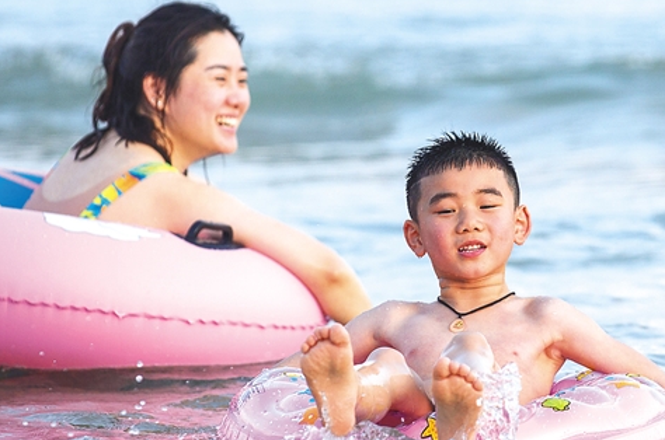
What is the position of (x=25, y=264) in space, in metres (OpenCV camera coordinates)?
(-1.03, 0.15, 8.81)

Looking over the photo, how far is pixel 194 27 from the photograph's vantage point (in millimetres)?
10205

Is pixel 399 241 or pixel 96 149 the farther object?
pixel 399 241

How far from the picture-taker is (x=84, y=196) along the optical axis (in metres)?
9.82

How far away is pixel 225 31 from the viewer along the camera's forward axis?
1045cm

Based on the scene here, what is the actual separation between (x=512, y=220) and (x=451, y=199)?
0.21 metres

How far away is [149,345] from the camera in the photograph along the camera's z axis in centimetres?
902

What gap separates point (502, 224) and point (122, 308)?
2269 mm

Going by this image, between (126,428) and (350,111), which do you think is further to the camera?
(350,111)

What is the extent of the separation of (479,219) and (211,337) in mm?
2392

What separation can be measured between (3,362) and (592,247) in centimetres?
421

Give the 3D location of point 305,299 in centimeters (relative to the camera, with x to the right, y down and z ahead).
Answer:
(-10, 28, 942)

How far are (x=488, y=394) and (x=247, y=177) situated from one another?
32.6 ft

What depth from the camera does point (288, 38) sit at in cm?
2641

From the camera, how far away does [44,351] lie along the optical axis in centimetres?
891

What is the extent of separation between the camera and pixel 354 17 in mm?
28816

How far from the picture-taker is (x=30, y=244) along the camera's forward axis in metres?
8.90

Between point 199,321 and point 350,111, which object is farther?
point 350,111

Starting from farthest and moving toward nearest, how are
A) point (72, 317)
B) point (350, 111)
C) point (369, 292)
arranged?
point (350, 111), point (369, 292), point (72, 317)

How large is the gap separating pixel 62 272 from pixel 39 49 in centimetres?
1662

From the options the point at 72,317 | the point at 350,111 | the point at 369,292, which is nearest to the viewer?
the point at 72,317

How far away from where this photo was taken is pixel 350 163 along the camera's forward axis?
1742 cm

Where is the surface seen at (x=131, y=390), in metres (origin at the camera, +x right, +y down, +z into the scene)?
(-0.67, 0.57, 8.77)
